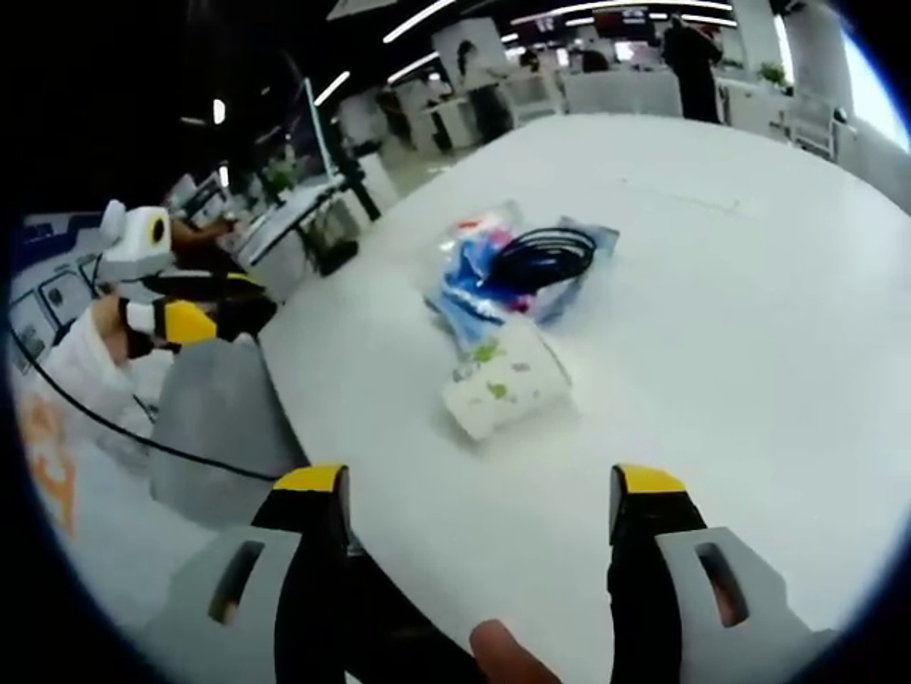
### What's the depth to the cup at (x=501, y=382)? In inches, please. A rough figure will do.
I'd estimate 8 in.

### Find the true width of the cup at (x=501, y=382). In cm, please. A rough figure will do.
Maybe 8 cm.

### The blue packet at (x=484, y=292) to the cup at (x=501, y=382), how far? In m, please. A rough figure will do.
Straight line: 0.14 m.

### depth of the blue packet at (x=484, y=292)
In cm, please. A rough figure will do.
Approximately 31 cm.

